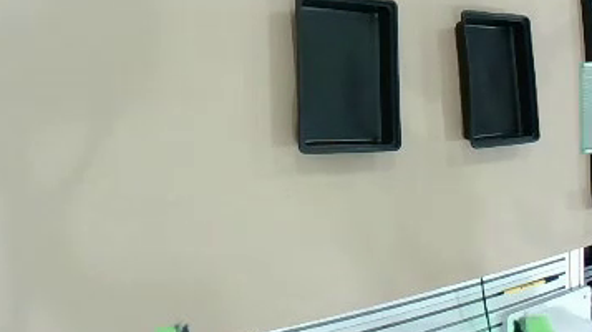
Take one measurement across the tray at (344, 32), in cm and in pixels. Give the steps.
True size ≈ 12.6 cm
Edge pixels: (297, 72), (397, 69)
Apparent size = √((397 − 297)² + (72 − 69)²) = 100 px
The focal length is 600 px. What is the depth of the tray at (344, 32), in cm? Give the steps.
Distance = focal length × true size ÷ apparent size = 600 × 12.6 ÷ 100 = 75.6 cm
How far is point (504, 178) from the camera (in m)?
0.87
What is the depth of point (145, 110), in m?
0.60
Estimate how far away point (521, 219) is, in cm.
88.6
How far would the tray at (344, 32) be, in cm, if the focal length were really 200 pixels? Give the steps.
Distance = focal length × true size ÷ apparent size = 200 × 12.6 ÷ 100 = 25.2 cm
